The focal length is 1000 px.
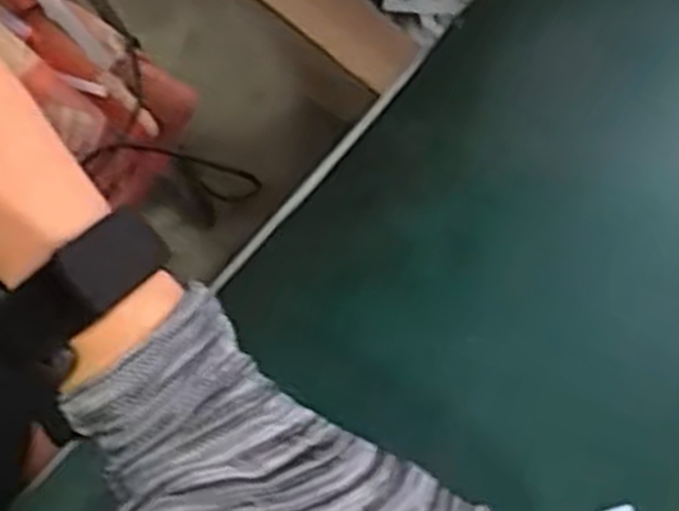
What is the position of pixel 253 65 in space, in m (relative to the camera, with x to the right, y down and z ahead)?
(-0.112, -0.247, 1.314)

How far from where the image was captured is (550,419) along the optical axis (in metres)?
0.448

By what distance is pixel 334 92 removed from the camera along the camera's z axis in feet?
2.925

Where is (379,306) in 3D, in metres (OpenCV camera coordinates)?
(0.019, 0.024, 0.472)

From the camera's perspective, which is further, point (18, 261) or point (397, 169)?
point (397, 169)

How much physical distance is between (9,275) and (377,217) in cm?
23.6

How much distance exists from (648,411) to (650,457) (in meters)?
0.021

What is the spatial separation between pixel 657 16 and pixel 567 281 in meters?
0.150

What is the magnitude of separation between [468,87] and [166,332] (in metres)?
0.268

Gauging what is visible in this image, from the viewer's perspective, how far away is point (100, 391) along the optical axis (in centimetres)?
28.0

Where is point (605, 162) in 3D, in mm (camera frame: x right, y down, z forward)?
(128, -45, 486)

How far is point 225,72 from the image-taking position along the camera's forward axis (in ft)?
4.351

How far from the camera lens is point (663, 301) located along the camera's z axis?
457mm

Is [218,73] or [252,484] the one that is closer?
[252,484]

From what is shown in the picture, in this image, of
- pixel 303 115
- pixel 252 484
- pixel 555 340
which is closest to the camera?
pixel 252 484

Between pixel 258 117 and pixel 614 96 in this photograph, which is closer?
pixel 614 96

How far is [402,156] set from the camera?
19.35 inches

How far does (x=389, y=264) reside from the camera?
47.7 cm

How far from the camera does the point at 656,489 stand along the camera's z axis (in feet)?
1.424

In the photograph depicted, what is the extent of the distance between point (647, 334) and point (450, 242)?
0.099m

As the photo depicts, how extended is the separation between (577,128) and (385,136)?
94mm

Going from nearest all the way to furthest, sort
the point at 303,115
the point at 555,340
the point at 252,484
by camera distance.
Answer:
the point at 252,484, the point at 555,340, the point at 303,115

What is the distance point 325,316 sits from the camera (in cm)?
47.4
